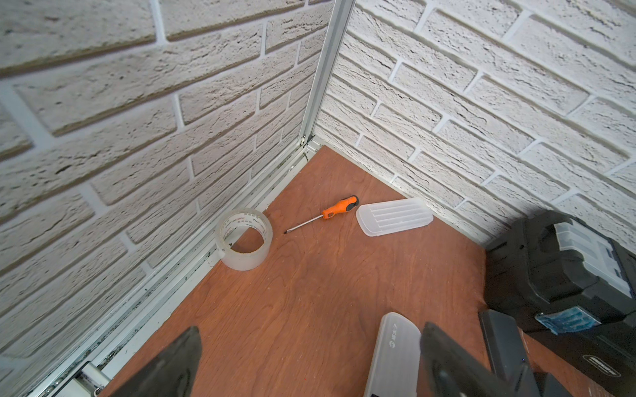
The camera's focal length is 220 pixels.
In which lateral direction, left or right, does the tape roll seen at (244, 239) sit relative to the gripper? Left.
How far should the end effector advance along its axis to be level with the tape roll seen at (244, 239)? 29.1 cm.
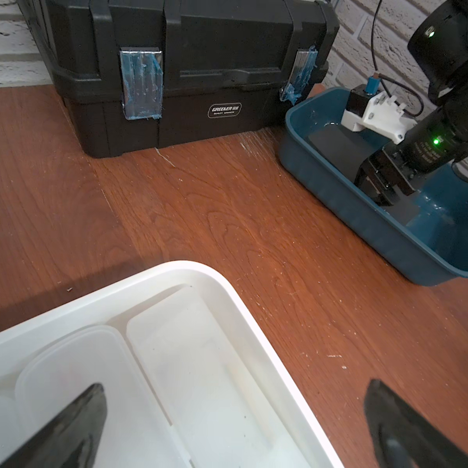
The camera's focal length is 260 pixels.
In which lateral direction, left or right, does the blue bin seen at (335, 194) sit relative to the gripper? Right.
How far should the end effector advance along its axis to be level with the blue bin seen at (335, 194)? 32.9 cm.
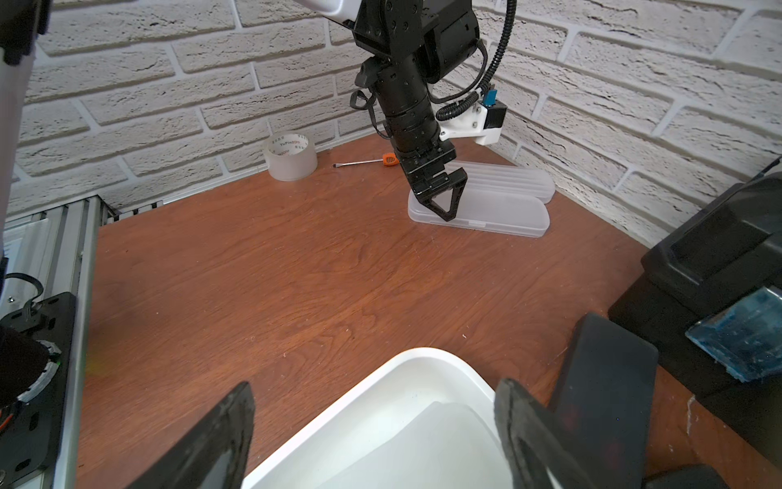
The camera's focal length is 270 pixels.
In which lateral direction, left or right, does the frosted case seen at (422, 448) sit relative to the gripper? Right.
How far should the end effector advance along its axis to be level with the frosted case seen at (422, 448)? 6.7 cm.
